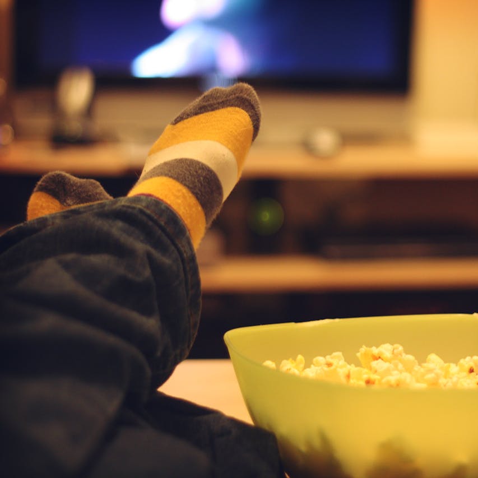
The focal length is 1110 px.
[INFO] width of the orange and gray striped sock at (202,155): 0.10 meters
